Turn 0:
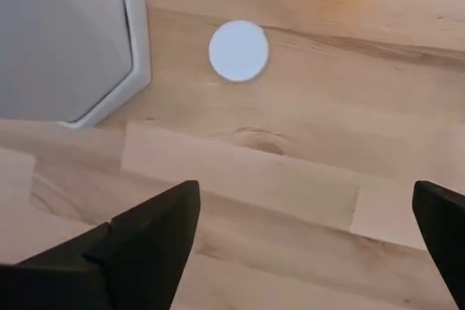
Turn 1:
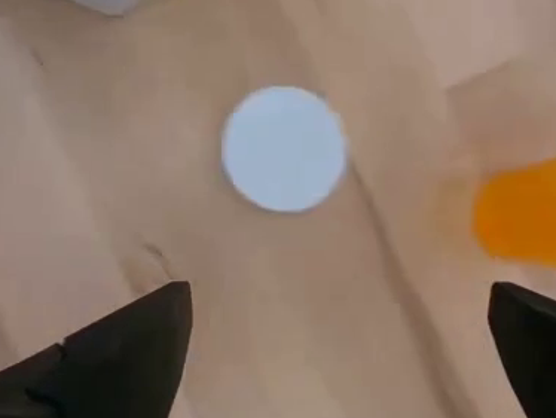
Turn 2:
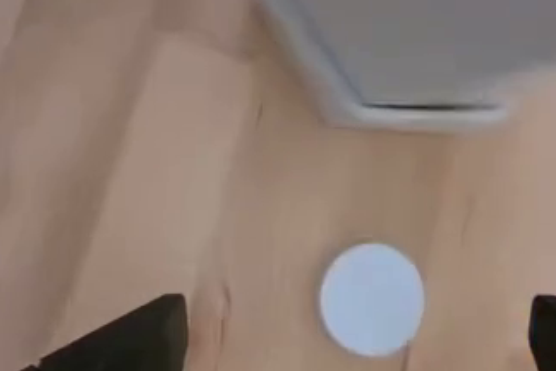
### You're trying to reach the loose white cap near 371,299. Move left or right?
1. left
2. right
2.

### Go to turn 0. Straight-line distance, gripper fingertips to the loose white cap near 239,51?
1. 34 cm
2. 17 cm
2.

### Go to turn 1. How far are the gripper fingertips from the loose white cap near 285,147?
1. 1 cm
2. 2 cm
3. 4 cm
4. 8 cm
4.

